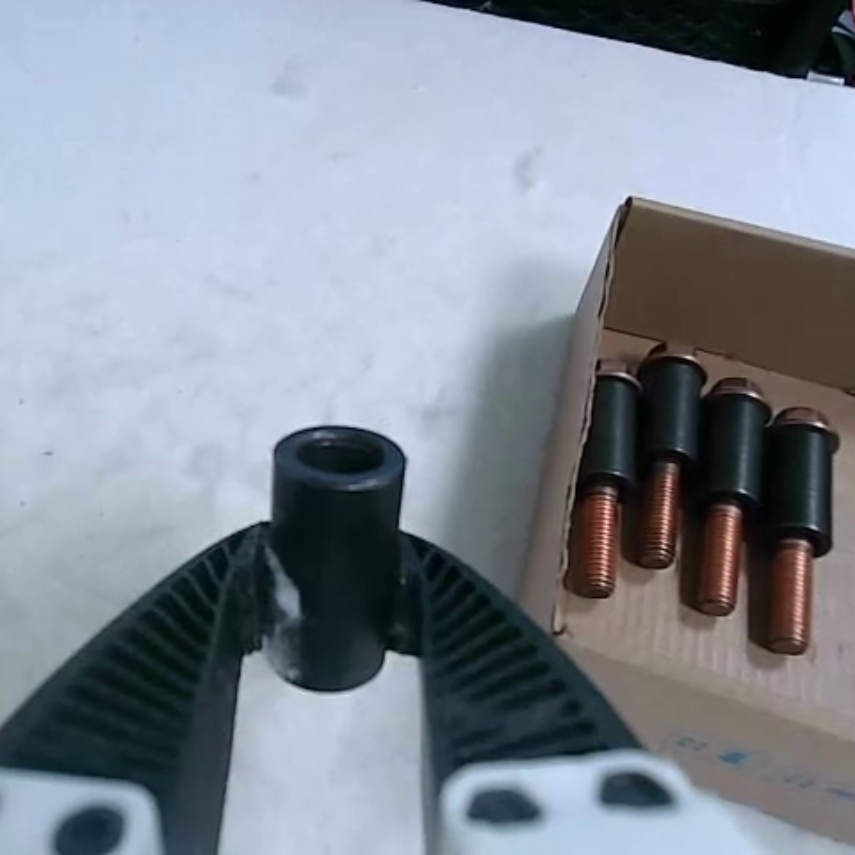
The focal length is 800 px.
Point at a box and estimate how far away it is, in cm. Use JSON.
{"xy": [775, 294], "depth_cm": 24.4}
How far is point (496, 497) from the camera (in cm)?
23.2
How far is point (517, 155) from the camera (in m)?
0.33
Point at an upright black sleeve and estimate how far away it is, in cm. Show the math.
Pixel: (339, 478)
Endpoints: (329, 692), (339, 427)
Apparent size = √((339 − 329)² + (692 − 427)²) = 265 px
Physical size ≈ 4.2 cm
Distance = focal length × physical size / apparent size = 800 × 4.2 / 265 = 12.7 cm
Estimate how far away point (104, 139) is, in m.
0.32
